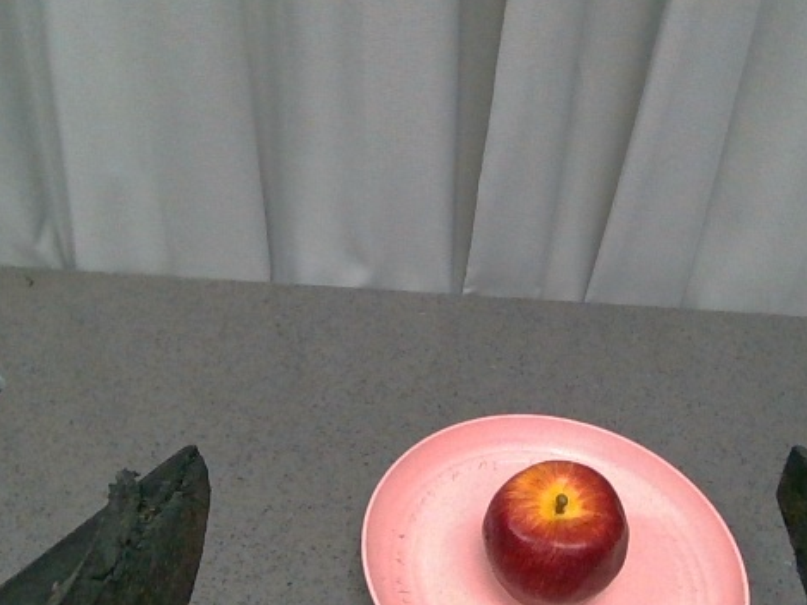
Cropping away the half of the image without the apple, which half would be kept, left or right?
right
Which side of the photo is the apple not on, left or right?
left
